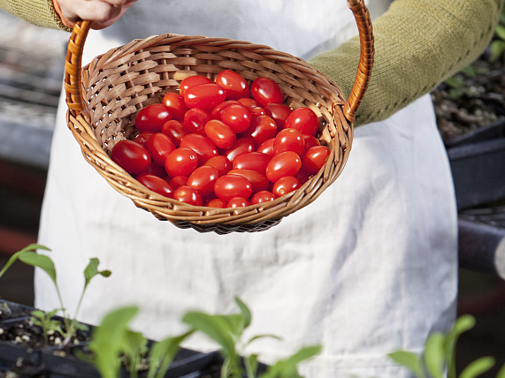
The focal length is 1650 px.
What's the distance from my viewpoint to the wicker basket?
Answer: approximately 5.2 ft
